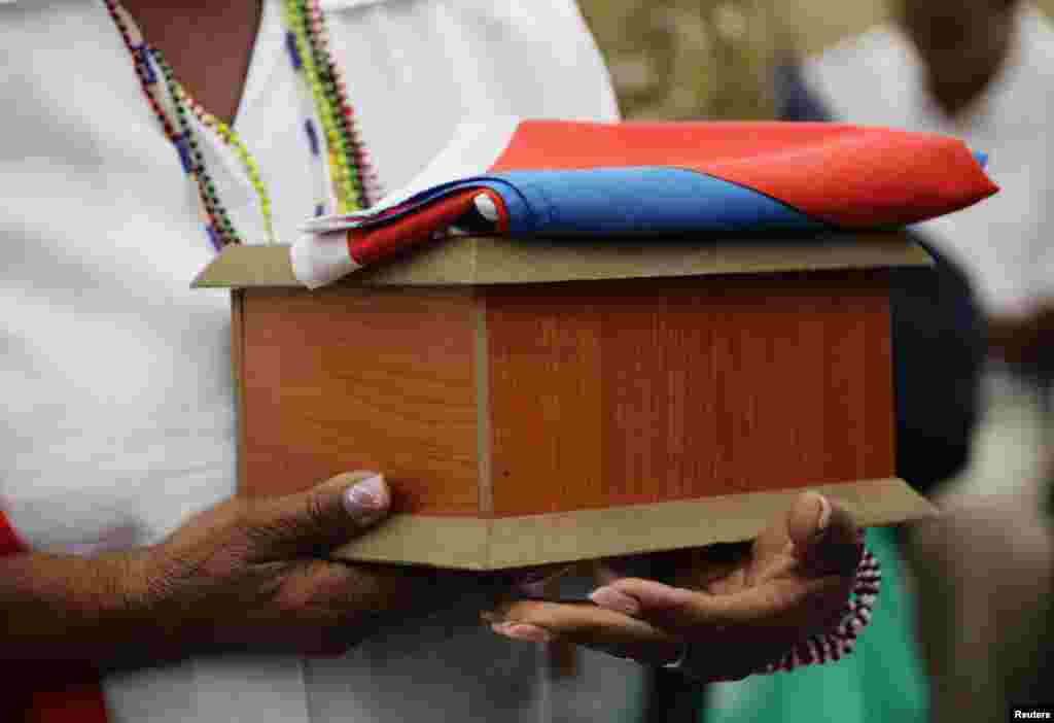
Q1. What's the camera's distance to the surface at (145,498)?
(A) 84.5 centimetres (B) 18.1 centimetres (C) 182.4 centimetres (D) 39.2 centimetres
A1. A

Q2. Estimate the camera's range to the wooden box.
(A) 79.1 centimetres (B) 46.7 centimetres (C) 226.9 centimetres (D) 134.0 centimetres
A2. A

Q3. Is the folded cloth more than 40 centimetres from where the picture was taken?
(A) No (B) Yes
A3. B

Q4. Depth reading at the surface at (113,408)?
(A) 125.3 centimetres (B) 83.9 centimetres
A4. B

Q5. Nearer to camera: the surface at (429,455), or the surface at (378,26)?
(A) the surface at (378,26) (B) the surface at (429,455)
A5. B

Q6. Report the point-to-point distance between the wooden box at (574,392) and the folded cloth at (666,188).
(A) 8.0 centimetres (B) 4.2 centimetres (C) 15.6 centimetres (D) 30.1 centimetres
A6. A

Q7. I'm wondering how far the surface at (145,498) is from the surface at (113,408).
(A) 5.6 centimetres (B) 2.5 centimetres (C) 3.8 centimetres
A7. C

